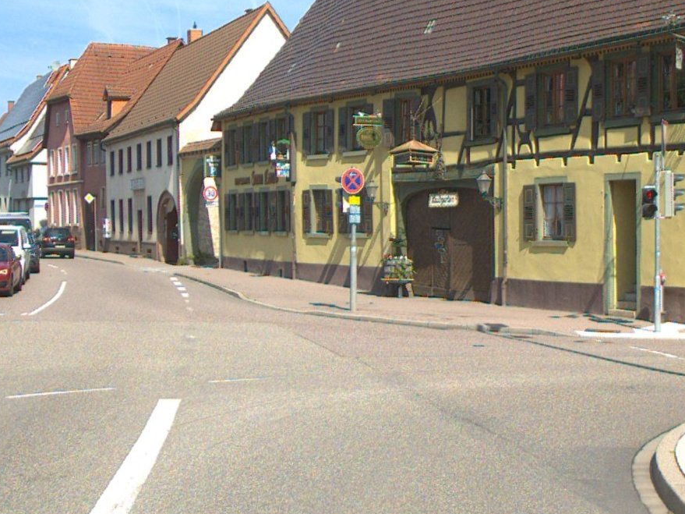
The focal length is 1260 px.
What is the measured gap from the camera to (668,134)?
2864 centimetres

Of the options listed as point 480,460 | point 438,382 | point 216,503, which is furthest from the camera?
point 438,382

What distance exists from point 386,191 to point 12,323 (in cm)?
1448

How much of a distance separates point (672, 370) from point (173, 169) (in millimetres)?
41763

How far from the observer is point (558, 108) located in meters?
32.0

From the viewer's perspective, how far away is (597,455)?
10.4 metres

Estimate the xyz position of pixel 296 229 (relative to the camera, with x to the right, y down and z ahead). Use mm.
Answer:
(-1605, -916, 43879)

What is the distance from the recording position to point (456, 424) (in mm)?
12303

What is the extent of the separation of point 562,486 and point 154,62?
72.2 m

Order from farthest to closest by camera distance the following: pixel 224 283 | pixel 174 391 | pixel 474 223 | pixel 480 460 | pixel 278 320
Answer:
pixel 224 283 → pixel 474 223 → pixel 278 320 → pixel 174 391 → pixel 480 460

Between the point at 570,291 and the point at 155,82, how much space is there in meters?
45.5

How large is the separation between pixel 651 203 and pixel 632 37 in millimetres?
4486

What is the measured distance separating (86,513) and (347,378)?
9.14 m

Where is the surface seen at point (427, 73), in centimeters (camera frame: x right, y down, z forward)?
(251, -515, 3722)

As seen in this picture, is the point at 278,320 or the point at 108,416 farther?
the point at 278,320

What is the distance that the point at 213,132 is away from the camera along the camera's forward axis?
57764 mm

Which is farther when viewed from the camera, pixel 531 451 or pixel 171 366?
pixel 171 366

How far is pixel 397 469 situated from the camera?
9.76 meters

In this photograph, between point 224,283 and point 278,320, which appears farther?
point 224,283

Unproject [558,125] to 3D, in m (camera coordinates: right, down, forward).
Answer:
(5.50, -3.19, 32.12)

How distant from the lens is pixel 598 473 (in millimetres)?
9576

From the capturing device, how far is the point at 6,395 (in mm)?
14394

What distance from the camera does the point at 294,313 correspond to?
3188 centimetres
